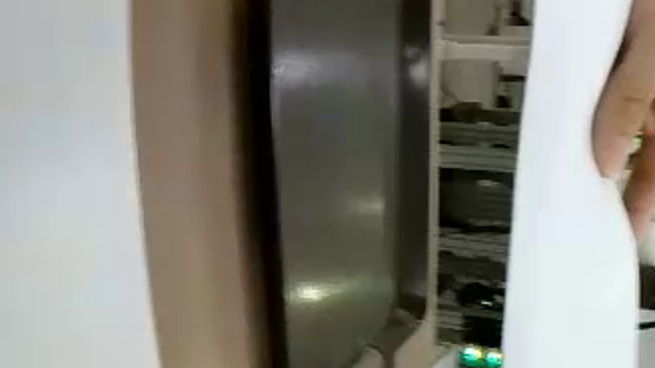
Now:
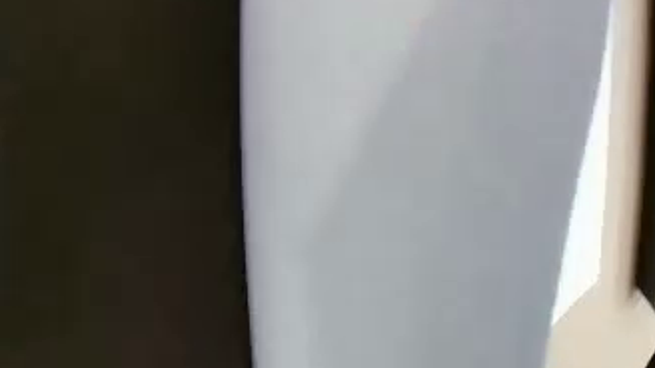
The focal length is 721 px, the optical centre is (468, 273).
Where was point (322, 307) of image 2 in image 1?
out of view
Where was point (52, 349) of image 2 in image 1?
out of view
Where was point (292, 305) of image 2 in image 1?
out of view
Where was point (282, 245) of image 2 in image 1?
out of view
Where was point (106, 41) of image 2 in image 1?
out of view
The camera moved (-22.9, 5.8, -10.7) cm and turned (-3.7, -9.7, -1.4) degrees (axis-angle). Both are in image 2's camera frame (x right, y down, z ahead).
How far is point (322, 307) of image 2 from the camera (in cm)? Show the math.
Match in image 1: out of view, so can't triangulate
Depth by eye ≈ 18.5 cm
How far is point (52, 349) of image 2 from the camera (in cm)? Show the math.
Match in image 1: out of view, so can't triangulate
Depth by eye ≈ 16.2 cm
